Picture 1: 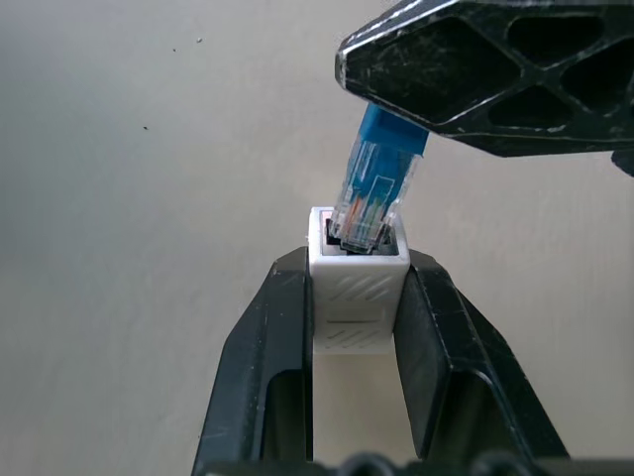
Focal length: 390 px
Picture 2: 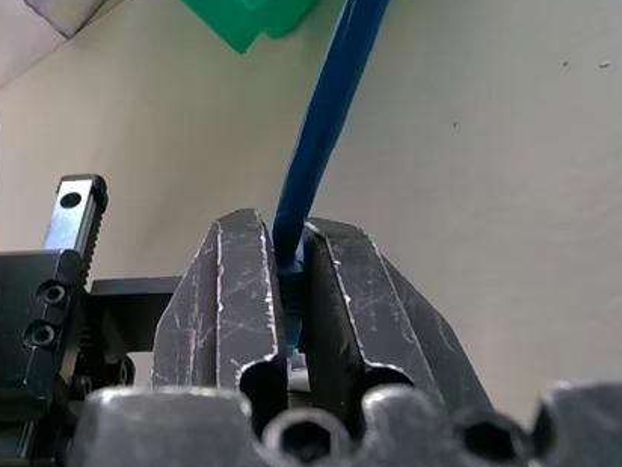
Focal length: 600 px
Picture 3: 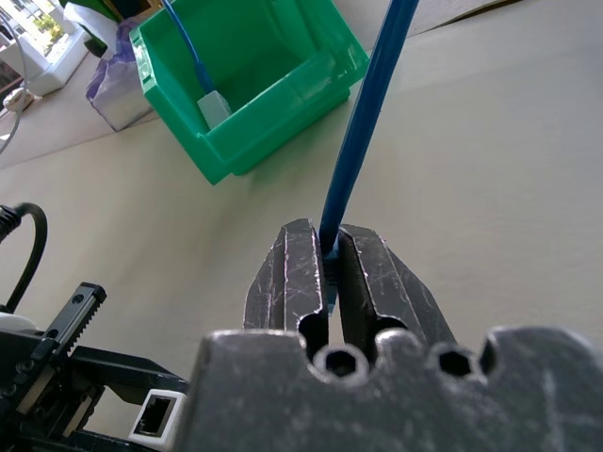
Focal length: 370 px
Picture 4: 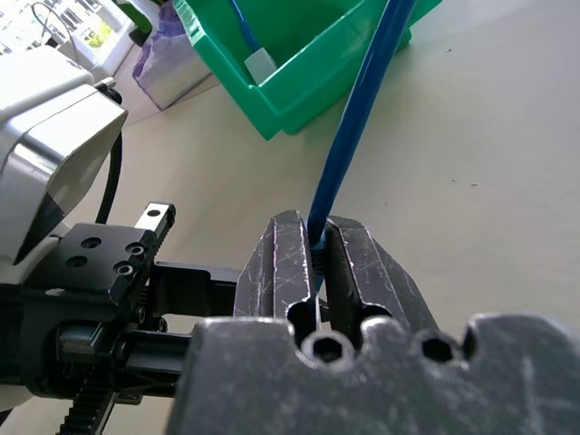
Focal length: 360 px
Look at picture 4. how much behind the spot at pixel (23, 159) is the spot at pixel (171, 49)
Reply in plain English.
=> Roughly 0.276 m.
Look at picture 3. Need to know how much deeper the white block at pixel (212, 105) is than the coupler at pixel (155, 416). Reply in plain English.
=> Depth difference is 0.135 m.
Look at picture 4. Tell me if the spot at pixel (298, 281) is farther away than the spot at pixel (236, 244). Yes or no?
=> no
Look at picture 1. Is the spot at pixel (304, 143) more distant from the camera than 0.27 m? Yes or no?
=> no
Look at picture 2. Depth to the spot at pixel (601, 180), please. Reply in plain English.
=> It's 0.141 m away.
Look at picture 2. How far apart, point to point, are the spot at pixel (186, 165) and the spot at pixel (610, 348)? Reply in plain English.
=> 0.172 m
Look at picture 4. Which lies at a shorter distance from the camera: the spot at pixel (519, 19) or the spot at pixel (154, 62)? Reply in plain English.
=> The spot at pixel (519, 19) is the nearer one.
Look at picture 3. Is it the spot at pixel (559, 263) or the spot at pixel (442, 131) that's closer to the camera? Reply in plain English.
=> The spot at pixel (559, 263) is in front.
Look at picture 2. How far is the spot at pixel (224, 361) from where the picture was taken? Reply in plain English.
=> Roughly 0.062 m.
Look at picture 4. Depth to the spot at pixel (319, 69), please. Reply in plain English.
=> Estimated at 0.215 m.
